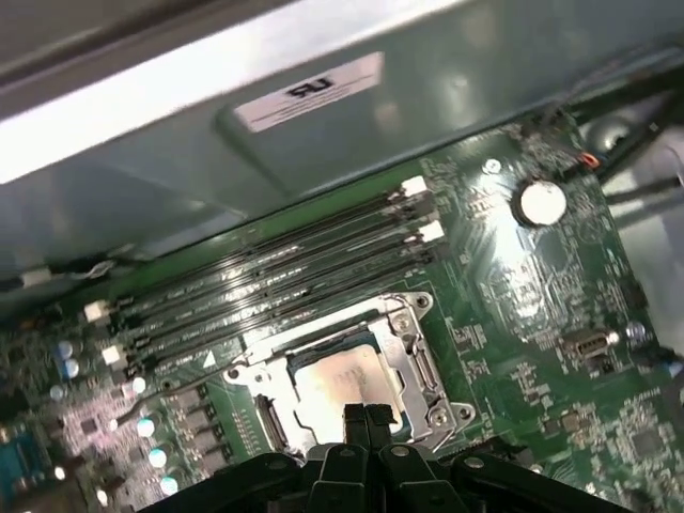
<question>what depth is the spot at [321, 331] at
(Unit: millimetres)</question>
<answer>It's about 195 mm away.</answer>
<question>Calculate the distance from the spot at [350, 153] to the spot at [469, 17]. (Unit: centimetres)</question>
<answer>About 7.5 cm, straight-line.</answer>
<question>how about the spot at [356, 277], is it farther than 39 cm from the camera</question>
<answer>No</answer>
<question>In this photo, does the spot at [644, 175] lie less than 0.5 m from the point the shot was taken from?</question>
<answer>Yes</answer>
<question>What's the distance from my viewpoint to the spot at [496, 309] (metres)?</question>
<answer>Close to 0.196 m.</answer>
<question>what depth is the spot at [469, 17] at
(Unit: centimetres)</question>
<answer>7.9 cm, roughly.</answer>
